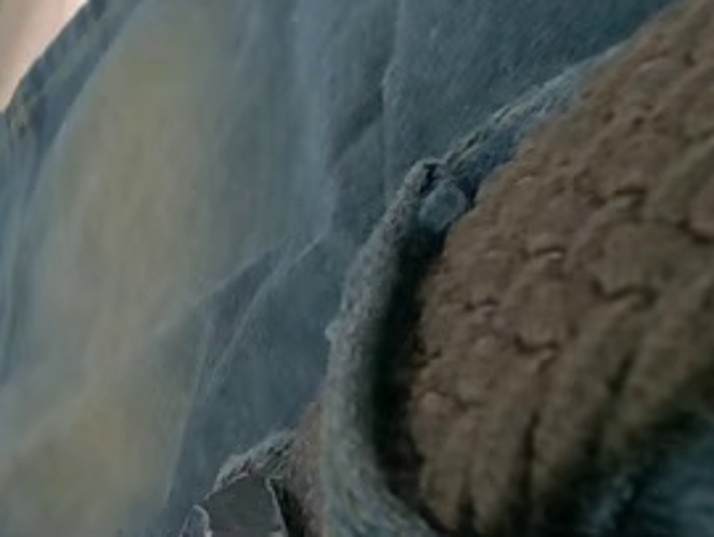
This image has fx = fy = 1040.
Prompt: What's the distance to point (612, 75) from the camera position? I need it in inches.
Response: 2.8 inches

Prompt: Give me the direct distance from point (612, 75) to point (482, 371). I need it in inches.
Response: 0.9 inches

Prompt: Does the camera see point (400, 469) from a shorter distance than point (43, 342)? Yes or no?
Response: yes

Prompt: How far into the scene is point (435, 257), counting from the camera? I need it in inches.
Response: 3.1 inches

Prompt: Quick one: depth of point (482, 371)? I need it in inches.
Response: 2.5 inches

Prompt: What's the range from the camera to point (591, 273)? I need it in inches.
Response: 2.5 inches

